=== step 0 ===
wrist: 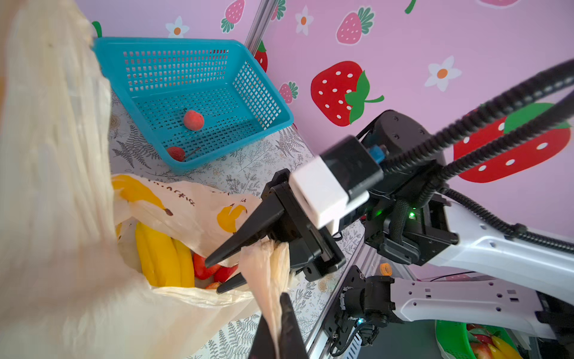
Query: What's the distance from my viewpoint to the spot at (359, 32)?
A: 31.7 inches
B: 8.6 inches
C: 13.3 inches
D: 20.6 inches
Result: D
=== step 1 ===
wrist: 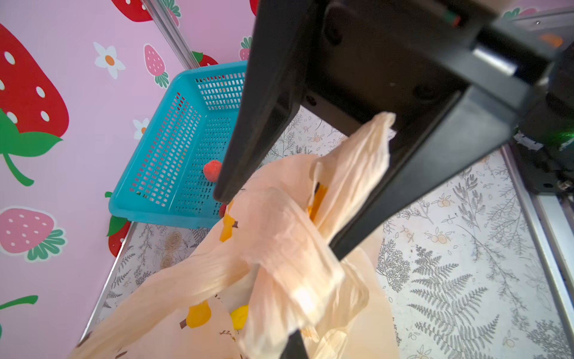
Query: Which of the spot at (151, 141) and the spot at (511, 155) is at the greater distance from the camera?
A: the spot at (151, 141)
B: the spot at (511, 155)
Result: A
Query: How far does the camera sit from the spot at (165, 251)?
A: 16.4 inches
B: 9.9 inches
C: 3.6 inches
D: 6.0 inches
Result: A
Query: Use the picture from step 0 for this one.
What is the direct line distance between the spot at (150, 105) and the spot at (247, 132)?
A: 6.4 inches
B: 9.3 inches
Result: B
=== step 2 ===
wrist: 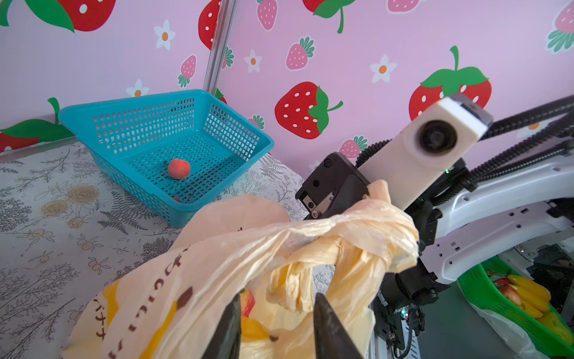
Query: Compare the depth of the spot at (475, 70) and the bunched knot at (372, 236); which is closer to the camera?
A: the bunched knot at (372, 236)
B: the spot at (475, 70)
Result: A
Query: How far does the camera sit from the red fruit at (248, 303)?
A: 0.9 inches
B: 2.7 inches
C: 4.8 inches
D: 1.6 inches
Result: C
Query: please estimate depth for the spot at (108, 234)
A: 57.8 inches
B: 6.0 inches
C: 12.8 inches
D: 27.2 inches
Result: C
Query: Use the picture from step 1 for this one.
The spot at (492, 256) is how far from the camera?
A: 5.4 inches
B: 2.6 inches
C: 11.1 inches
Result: C
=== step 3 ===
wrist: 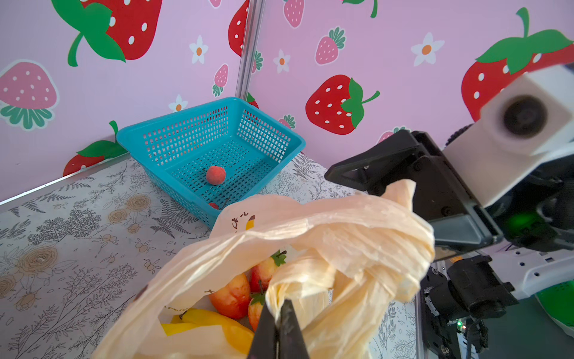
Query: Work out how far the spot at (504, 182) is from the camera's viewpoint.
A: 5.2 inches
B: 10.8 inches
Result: A
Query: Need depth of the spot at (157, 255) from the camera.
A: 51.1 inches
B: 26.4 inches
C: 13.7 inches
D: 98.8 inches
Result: C
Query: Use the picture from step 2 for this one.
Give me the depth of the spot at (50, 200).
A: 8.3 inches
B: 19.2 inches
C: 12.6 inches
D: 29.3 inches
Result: C
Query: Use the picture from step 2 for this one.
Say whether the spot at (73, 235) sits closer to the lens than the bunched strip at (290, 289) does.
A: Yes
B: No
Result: B
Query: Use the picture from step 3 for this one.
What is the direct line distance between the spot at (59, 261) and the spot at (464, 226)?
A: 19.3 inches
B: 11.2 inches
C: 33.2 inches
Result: A
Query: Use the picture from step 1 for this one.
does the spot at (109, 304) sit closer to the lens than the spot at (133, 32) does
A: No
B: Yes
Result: B
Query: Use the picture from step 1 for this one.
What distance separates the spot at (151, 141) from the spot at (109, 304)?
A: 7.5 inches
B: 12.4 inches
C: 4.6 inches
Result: B
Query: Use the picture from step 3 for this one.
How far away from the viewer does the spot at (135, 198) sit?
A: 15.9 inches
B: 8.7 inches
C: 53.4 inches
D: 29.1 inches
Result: A
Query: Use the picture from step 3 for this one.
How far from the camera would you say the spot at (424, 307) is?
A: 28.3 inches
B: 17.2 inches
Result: B
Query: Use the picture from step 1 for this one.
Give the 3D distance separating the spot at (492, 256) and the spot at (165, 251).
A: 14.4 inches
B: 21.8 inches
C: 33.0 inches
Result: B
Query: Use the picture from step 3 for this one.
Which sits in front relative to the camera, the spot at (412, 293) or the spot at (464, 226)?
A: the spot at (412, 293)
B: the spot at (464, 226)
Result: A
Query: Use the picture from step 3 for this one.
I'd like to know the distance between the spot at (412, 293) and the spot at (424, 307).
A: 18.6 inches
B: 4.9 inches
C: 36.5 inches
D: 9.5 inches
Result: A
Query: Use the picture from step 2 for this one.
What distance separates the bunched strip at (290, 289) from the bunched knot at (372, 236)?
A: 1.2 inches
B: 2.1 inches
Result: B
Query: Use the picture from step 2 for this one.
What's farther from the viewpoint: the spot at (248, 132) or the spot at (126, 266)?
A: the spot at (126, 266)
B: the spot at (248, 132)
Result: B
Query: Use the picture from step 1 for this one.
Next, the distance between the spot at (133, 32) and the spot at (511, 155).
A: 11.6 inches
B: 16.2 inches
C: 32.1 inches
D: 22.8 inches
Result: C
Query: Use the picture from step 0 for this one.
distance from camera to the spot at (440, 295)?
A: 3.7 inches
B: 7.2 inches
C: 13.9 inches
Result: C
